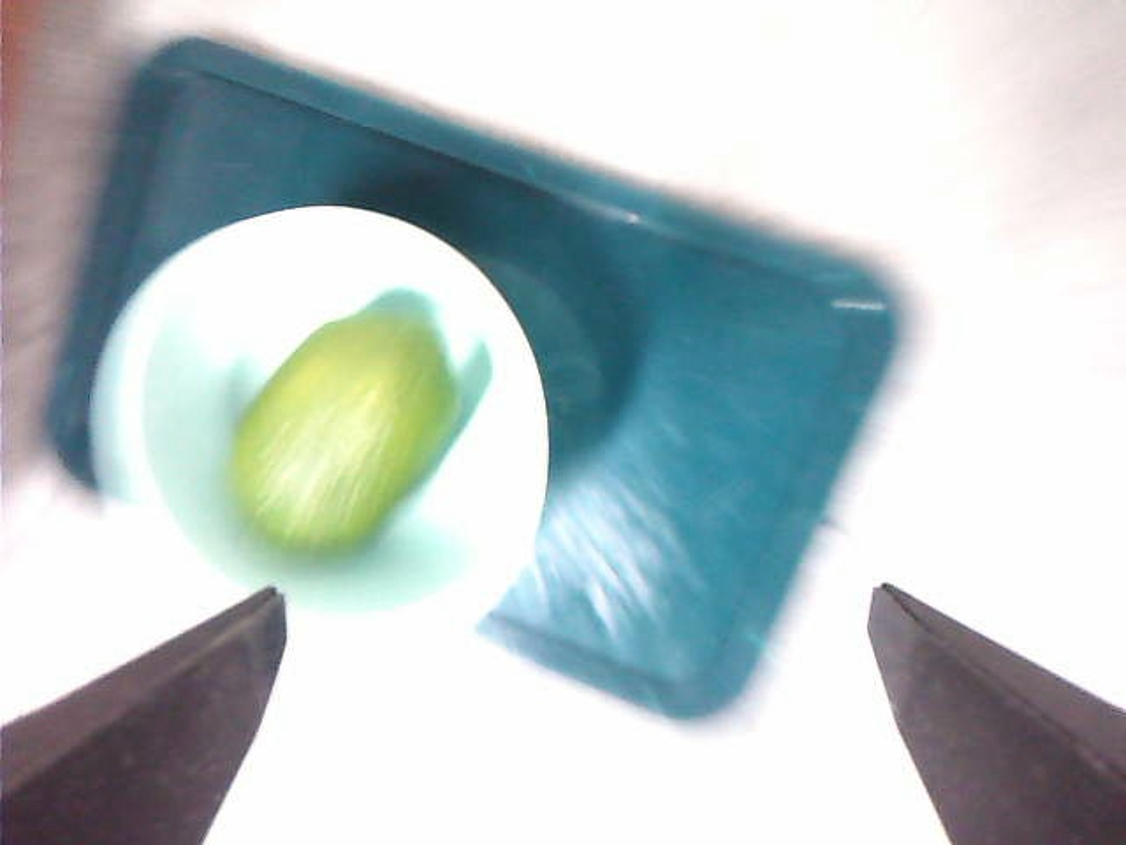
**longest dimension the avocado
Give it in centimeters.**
approximately 7.9 cm

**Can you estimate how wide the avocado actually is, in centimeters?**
approximately 4.8 cm

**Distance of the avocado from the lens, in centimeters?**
approximately 21.2 cm

